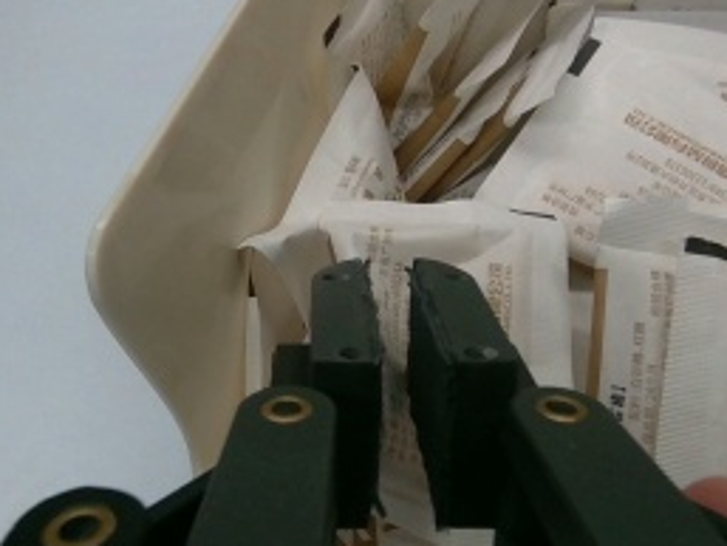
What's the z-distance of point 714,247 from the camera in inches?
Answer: approx. 4.3 in
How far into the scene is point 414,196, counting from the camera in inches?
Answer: approx. 6.2 in
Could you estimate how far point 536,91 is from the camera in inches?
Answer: approx. 5.5 in
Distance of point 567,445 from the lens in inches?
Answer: approx. 2.5 in
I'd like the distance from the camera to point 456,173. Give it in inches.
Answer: approx. 5.9 in
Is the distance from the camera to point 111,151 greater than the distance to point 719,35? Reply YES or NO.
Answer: YES
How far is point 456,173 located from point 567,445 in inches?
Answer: approx. 3.8 in
